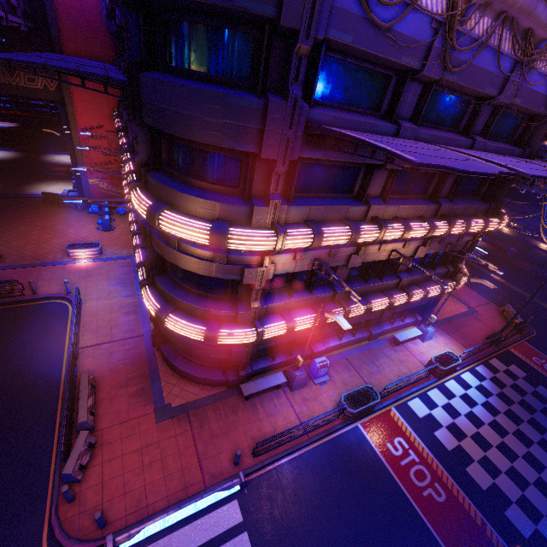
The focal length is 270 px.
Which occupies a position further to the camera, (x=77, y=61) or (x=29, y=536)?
(x=77, y=61)

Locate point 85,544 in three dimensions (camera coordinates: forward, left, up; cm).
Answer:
(902, 619, -895)

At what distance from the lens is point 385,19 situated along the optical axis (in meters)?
7.64

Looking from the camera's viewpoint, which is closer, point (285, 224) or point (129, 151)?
point (285, 224)

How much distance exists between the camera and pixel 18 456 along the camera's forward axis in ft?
35.3

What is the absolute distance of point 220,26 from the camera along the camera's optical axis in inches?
273

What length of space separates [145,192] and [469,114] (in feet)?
46.0

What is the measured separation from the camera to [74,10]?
20.3m

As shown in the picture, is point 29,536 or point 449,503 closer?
point 29,536

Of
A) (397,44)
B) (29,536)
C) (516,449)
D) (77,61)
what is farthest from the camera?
(516,449)

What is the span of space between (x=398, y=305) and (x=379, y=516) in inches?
449

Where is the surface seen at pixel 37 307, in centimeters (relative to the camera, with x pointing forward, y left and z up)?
(1691, 1461, -209)

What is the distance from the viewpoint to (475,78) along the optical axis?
10.3 m

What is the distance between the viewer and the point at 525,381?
19.1 meters

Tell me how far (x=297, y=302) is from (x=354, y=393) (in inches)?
246

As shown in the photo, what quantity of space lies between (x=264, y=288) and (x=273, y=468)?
7.89 metres

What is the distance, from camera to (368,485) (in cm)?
1209

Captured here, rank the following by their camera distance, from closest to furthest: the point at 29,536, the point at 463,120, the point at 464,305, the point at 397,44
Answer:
the point at 397,44 < the point at 29,536 < the point at 463,120 < the point at 464,305

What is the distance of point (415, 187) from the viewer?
1341cm

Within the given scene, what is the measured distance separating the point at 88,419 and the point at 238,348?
6.82m

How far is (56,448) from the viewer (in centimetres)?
1120

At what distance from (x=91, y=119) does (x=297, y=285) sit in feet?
81.5

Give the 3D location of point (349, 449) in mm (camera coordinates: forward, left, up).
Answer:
(13203, -3693, -8520)
